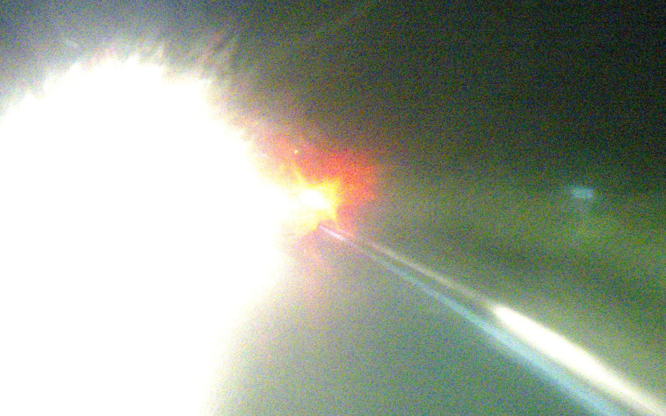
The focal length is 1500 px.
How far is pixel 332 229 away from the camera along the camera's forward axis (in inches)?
917

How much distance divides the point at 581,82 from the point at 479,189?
3.50m

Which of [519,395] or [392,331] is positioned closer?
[519,395]

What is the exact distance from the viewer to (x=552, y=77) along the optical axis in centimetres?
3608

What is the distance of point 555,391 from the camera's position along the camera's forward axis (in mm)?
10284

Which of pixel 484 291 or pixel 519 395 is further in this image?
pixel 484 291

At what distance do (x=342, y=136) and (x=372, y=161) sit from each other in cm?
61

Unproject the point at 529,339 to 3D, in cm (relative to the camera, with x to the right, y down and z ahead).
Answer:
(171, 114, 1309)

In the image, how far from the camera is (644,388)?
32.3ft

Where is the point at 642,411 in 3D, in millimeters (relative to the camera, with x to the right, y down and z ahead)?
(1881, 1227, 9123)

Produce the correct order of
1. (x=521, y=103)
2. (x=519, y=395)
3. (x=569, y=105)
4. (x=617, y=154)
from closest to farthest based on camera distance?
(x=519, y=395) → (x=617, y=154) → (x=569, y=105) → (x=521, y=103)

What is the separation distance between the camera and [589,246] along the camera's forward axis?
2022cm

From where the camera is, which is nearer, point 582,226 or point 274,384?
point 274,384

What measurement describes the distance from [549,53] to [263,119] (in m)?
16.0

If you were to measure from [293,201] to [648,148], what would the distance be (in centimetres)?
867

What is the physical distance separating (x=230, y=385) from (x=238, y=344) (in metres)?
2.79

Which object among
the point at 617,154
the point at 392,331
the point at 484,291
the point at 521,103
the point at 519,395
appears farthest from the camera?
the point at 521,103

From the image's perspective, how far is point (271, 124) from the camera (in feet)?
76.2

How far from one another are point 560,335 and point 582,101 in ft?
71.1

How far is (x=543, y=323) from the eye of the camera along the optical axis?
537 inches

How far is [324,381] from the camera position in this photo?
10.5 meters

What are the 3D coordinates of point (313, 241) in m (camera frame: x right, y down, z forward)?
(-0.31, 0.52, 23.28)

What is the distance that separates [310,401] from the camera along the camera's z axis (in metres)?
9.51
